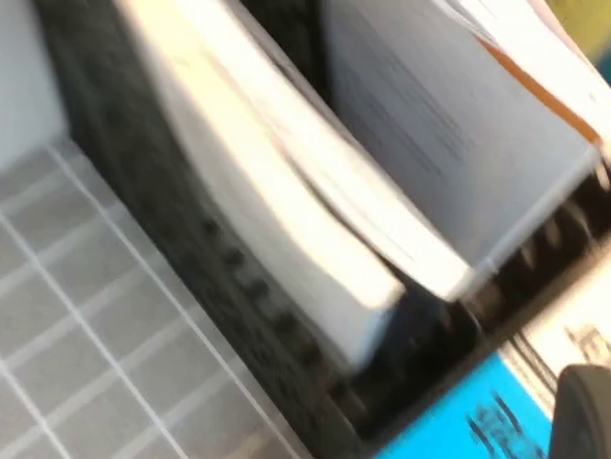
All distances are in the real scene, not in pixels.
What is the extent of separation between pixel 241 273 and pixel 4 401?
198mm

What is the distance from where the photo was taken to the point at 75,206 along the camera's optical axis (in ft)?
1.811

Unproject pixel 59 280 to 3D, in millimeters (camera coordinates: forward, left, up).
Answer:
(531, 153, -32)

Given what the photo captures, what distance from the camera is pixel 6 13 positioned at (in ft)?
1.384

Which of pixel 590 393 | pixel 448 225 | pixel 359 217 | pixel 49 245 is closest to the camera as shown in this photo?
pixel 590 393

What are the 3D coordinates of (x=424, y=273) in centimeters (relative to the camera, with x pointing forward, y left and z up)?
(27.8, -3.9, -1.4)

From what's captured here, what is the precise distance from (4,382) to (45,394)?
0.99 inches

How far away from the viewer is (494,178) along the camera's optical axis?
356mm

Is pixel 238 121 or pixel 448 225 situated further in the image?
pixel 448 225

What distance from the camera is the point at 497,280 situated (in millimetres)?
466

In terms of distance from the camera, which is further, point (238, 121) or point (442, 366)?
point (442, 366)

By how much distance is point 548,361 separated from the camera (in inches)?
18.27

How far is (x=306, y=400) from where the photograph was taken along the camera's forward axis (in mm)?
454

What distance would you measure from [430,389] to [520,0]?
21.7 centimetres

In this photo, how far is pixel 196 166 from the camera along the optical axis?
34.2 centimetres

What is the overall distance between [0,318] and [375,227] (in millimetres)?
317

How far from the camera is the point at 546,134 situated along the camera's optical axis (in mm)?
310

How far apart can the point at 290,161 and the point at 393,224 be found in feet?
0.134

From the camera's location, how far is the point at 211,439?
19.75 inches

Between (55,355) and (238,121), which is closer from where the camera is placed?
(238,121)

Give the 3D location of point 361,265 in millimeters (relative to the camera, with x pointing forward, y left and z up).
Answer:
(280, -18, -12)

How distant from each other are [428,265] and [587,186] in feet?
0.825

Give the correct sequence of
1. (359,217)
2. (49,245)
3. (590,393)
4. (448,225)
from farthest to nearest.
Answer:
(49,245) > (448,225) > (359,217) > (590,393)
